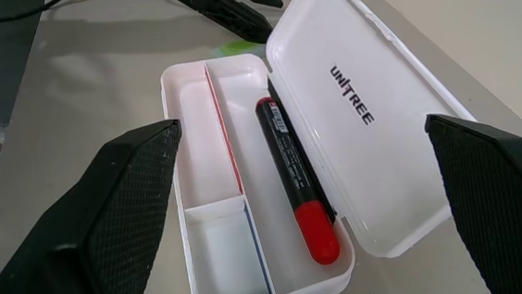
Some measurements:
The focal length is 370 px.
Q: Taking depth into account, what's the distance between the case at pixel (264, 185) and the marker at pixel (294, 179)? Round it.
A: 1 inch
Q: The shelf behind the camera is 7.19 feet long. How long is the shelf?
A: 7.19 feet
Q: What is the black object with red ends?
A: A marker pen
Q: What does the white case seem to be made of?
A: Plastic
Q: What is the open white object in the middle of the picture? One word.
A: Case
